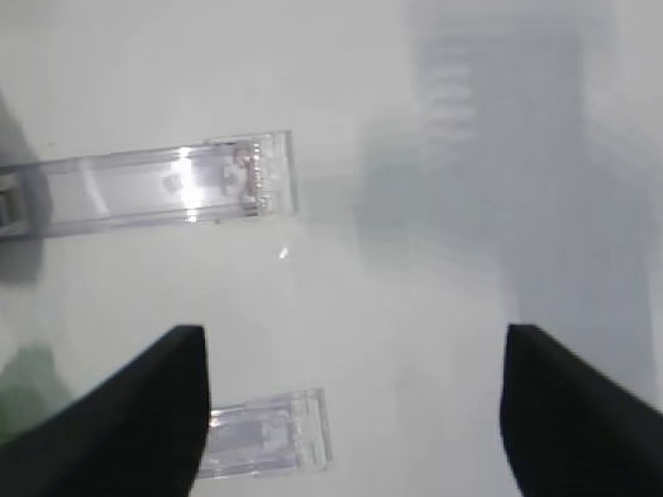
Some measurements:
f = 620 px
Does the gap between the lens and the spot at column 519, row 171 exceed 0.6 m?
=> no
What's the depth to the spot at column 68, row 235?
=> Its depth is about 28.6 cm.
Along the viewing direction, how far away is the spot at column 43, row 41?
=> Close to 26.8 cm.
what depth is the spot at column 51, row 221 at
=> The depth is 28.5 cm.
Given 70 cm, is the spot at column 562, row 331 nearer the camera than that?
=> yes
